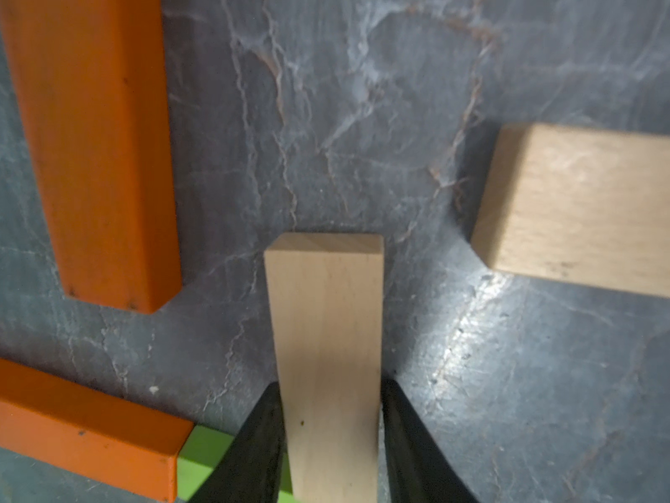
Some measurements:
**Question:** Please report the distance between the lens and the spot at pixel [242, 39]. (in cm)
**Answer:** ~7 cm.

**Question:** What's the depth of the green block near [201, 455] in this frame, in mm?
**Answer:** ~111 mm.

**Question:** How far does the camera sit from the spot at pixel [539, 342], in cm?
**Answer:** ~9 cm.

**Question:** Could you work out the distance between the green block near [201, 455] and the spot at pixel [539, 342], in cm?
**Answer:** ~13 cm.

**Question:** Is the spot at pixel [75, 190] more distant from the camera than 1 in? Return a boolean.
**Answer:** True

